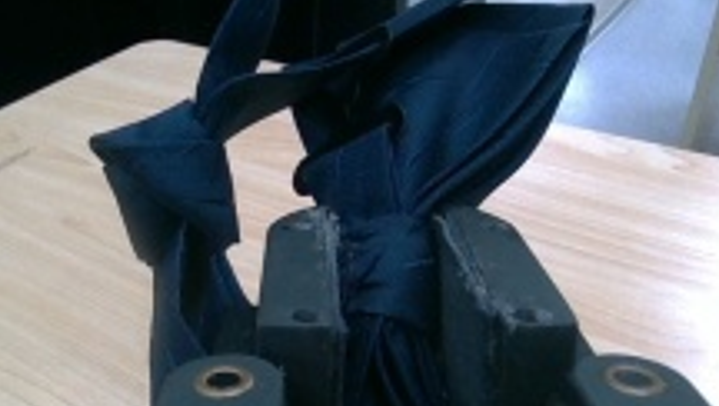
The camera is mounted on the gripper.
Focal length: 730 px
What distance is the surface at (590, 48) from the camera at? No need to be exact. Write numbers in words. Two hundred thirty-six centimetres
Give me the range from the camera to the surface at (710, 387). No need to be exact. Write numbers in words. Thirty centimetres
What's the depth of the surface at (414, 321) in this frame? No need to be exact. Write numbers in words. Nine centimetres
Give me the depth of the surface at (494, 321). No need to be exact. Write numbers in words. Eight centimetres
the surface at (607, 194) or the surface at (411, 371) nearer to camera The surface at (411, 371)
What depth does the camera see the surface at (421, 154) at? No need to be exact. Write numbers in words. Eleven centimetres
how far is the surface at (414, 321) from the surface at (421, 154) in real life
No need to be exact. Write numbers in words. Three centimetres
